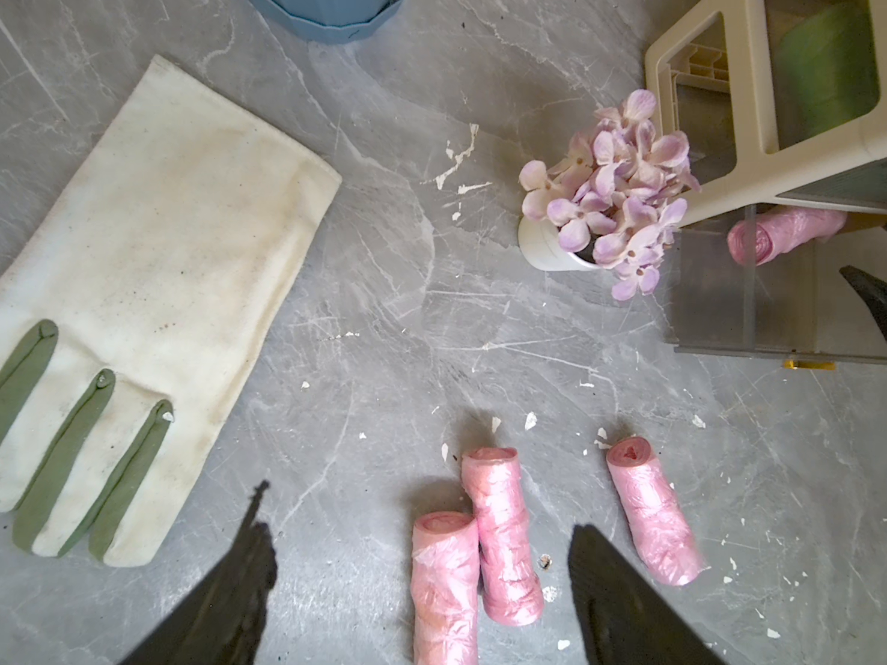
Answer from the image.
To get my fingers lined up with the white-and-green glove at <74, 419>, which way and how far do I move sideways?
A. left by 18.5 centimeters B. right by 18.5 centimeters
A
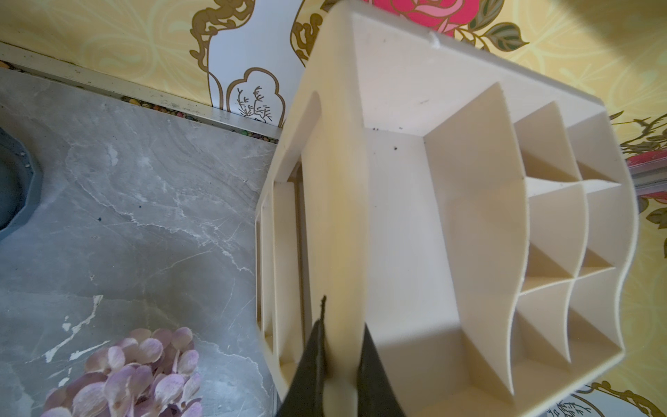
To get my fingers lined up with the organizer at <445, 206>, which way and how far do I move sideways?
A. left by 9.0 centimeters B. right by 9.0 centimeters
B
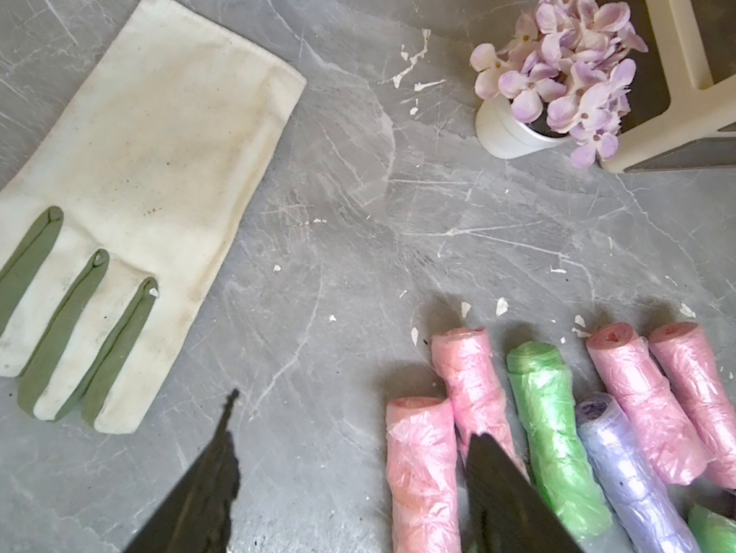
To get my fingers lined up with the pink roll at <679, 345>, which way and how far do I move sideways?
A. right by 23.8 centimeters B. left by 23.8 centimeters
A
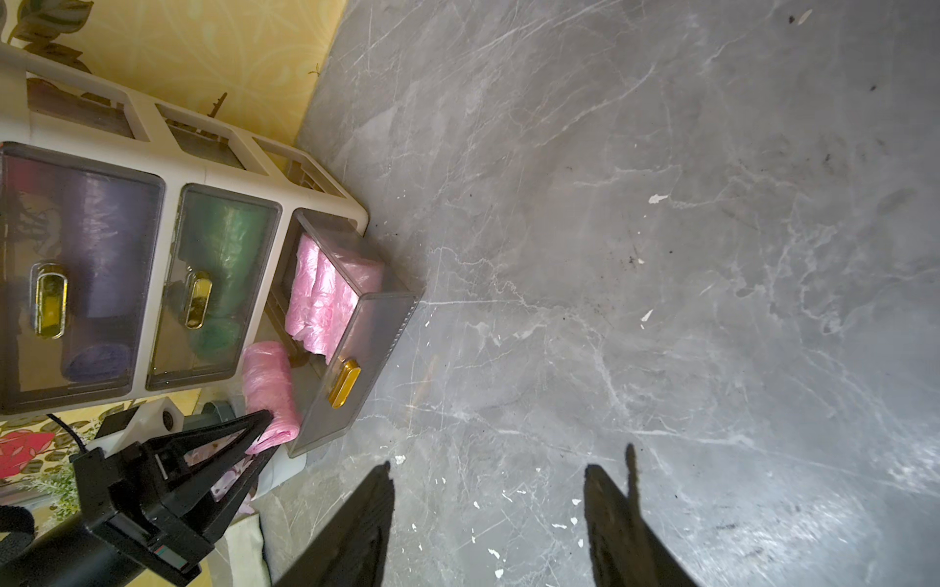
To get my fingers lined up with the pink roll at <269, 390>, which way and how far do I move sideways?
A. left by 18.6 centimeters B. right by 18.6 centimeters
A
